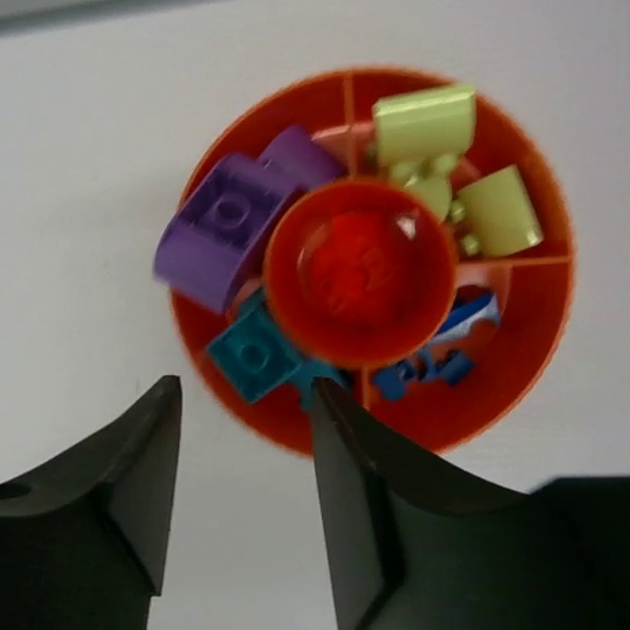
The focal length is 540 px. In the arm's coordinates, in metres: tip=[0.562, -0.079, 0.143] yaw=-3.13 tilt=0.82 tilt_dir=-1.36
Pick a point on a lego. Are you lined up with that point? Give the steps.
Lego: at (212, 243)
Spot straight below the gripper: (282, 352)
Offset right in the picture ≈ -0.021 m
Offset up in the picture ≈ 0.042 m
Picture right, in the arm's axes = (cos(yaw), sin(yaw)) = (cos(-3.13), sin(-3.13)) = (-1.000, -0.012)
Picture up, in the arm's axes = (-sin(yaw), cos(yaw)) = (0.012, -1.000)
Move = offset right * picture right + offset up * picture up = -0.021 * (-1.000, -0.012) + 0.042 * (0.012, -1.000) = (0.022, -0.042) m
Target = tip + move = (0.562, -0.079) + (0.022, -0.042) = (0.584, -0.121) m
Length of the move = sqrt(0.022^2 + (-0.042)^2) = 0.047 m
Lined up (within 0.02 m)? 0.047 >= 0.02, so no
